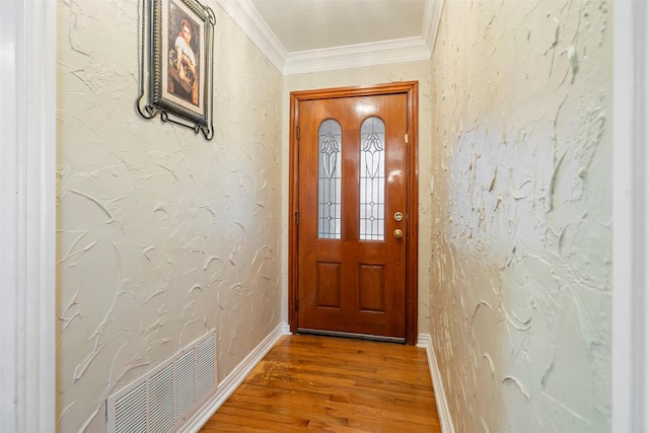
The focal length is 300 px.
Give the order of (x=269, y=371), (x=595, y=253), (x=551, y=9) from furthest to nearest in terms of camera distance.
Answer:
(x=269, y=371) > (x=551, y=9) > (x=595, y=253)

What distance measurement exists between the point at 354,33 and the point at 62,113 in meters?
2.01

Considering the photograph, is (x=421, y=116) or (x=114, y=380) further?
(x=421, y=116)

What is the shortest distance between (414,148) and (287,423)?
2019mm

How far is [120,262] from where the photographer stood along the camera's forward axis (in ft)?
3.55

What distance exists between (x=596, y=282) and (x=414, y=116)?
220cm

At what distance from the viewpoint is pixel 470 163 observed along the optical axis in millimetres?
1059

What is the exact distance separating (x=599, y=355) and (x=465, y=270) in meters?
0.74

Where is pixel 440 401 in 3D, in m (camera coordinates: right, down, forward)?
(0.62, 0.98, 1.59)

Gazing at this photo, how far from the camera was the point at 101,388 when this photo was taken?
102 centimetres

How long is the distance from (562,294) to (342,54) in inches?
97.9

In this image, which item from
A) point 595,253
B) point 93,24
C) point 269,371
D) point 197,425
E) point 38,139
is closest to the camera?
point 595,253

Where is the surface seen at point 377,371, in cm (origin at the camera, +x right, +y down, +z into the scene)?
(36, 104, 202)

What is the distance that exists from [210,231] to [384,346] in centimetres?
165

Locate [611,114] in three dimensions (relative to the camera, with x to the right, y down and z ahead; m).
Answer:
(0.34, -0.12, 0.35)

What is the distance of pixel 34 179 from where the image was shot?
0.80 meters

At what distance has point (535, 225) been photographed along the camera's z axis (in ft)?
1.85

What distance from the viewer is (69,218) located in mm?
907

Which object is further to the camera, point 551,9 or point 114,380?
point 114,380

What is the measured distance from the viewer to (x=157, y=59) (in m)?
1.20

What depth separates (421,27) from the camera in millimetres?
2186

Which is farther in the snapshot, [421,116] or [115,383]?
[421,116]

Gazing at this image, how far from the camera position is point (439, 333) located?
1797 millimetres
